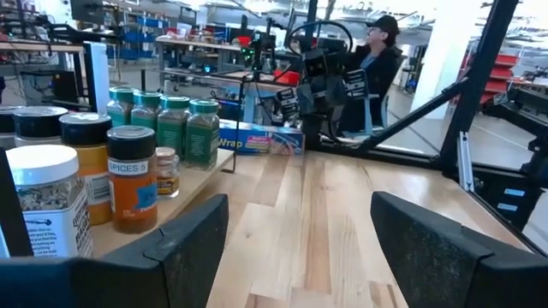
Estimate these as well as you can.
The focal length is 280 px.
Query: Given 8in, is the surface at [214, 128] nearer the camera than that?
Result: nope
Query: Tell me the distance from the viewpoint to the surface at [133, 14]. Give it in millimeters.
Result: 4021mm
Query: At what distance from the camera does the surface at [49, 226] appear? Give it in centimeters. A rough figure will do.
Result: 19cm
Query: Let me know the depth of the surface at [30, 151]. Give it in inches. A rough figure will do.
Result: 8in
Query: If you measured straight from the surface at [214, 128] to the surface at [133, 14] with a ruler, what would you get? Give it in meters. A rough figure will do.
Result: 4.58m
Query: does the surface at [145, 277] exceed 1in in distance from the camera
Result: yep
